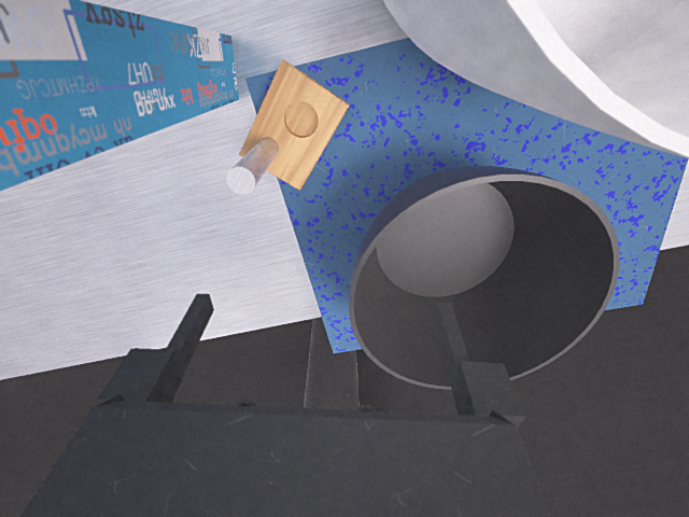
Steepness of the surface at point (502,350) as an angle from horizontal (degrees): 80
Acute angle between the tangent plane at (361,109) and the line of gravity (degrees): 90
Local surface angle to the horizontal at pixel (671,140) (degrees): 0
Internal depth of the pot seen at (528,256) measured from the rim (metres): 0.076
